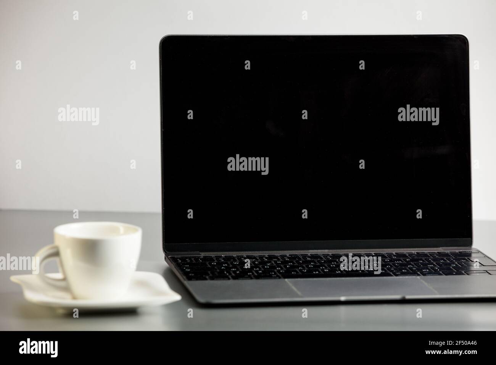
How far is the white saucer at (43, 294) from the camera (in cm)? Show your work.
Edges: (23, 296), (175, 291)
Real span ≈ 10.1 cm
Span in pixels = √((175 − 23)² + (296 − 291)²) = 152 px
Focal length ≈ 1360 px
Distance = focal length × real span ÷ span in pixels = 1360 × 10.1 ÷ 152 = 90.4 cm
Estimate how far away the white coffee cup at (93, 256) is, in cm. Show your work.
Edges: (33, 261), (138, 261)
Real span ≈ 6.9 cm
Span in pixels = 138 − 33 = 105 px
Distance = focal length × real span ÷ span in pixels = 1360 × 6.9 ÷ 105 = 89.4 cm
